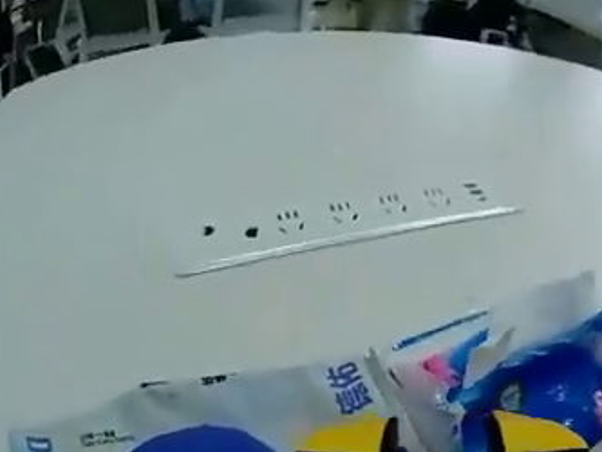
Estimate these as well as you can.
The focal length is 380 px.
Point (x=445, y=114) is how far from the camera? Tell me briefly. The range from the camera to point (x=445, y=114) is 443mm.
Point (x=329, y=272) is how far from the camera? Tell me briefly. The range from the camera to point (x=329, y=272) is 252mm.
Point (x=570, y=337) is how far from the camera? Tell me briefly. The range from the camera to point (x=570, y=337) is 166mm.
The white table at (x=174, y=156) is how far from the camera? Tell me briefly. The range from the camera to the white table at (x=174, y=156) is 361mm.
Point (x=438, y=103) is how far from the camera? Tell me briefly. The range from the camera to point (x=438, y=103) is 464mm.
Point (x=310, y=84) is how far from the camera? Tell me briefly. The range from the camera to point (x=310, y=84) is 496mm.
